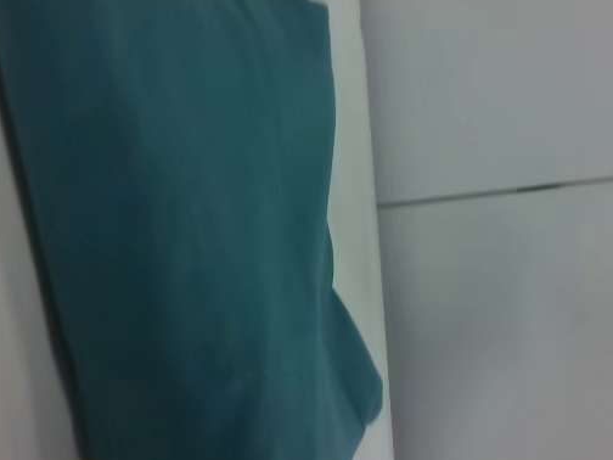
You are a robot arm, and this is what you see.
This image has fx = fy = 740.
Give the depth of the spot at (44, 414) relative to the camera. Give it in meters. 0.176m.
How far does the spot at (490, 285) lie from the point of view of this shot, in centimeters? 82.0cm.
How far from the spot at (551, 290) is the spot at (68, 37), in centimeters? 71.2cm.
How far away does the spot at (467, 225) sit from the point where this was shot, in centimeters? 83.5cm.
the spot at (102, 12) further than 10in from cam No.
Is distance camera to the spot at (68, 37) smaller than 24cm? Yes.
